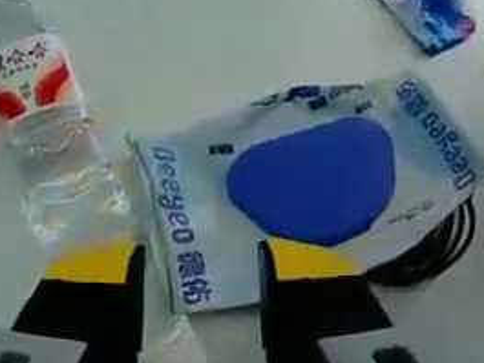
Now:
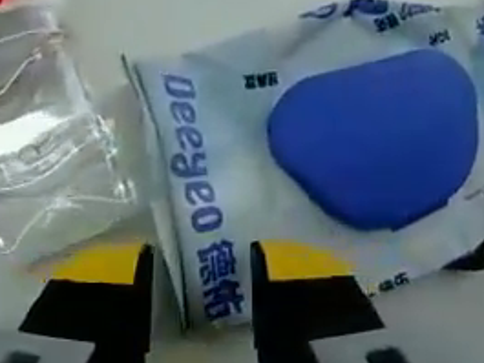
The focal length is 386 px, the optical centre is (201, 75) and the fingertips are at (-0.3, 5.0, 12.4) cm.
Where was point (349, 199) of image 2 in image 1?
[285, 224]
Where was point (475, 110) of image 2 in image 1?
[393, 157]
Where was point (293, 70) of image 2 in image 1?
[246, 140]
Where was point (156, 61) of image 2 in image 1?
[149, 138]
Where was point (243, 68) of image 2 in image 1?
[209, 141]
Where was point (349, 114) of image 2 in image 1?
[284, 165]
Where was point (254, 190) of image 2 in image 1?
[216, 219]
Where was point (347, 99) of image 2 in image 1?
[283, 155]
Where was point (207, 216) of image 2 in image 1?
[182, 233]
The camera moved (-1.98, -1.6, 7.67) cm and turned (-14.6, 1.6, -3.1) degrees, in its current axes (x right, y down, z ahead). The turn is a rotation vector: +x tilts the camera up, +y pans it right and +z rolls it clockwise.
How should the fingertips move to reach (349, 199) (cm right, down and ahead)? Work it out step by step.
Match in image 1: (285, 224)
Lens distortion: too large to triangulate
Estimated depth ≈ 13.5 cm
Right of the camera ≈ 5.7 cm
Down from the camera ≈ 4.8 cm
Offset = (right, down, depth) - fingertips = (5.7, 4.8, 13.5) - (-0.3, 5.0, 12.4) = (6.0, -0.2, 1.1) cm
If I closed now, would that point be between the fingertips? no
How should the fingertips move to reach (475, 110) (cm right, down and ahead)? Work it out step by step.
Match in image 1: (393, 157)
Lens distortion: too large to triangulate
Estimated depth ≈ 15.3 cm
Right of the camera ≈ 13.4 cm
Down from the camera ≈ 1.7 cm
Offset = (right, down, depth) - fingertips = (13.4, 1.7, 15.3) - (-0.3, 5.0, 12.4) = (13.7, -3.3, 2.9) cm
If I closed now, would that point be between the fingertips? no
